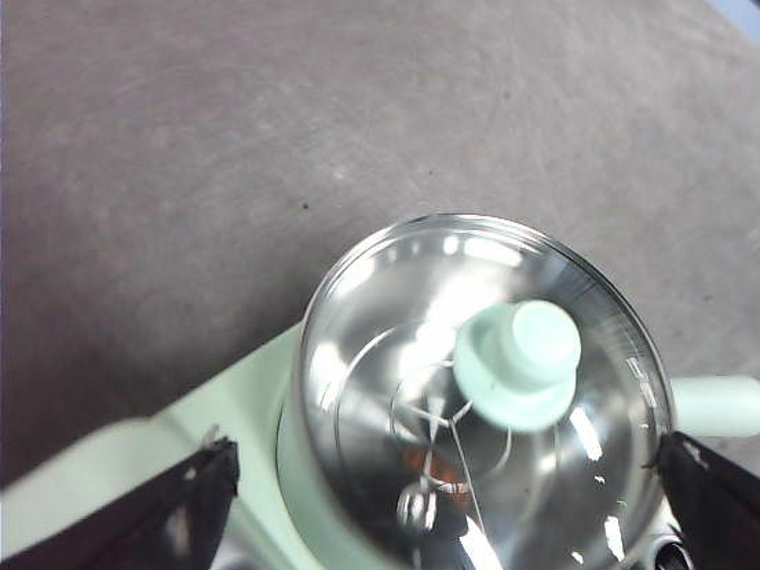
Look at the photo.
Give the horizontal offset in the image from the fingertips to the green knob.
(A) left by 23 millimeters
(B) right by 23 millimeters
B
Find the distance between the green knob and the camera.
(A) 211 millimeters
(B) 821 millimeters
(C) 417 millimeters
A
